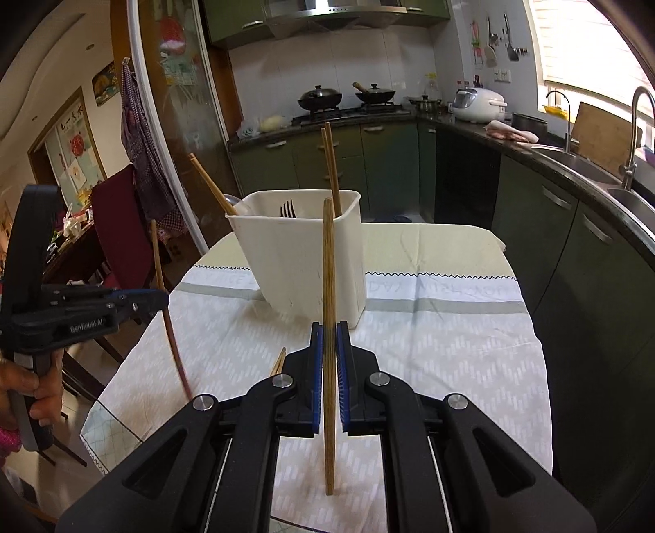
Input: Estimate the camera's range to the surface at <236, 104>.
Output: around 164.0 centimeters
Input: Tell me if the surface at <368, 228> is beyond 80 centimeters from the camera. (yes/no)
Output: no
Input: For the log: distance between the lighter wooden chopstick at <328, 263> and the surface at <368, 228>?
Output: around 36.7 centimeters
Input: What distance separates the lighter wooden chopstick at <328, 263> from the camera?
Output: around 13.1 centimeters
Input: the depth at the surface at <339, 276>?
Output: around 24.9 centimeters
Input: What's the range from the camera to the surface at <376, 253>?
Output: around 41.6 centimeters
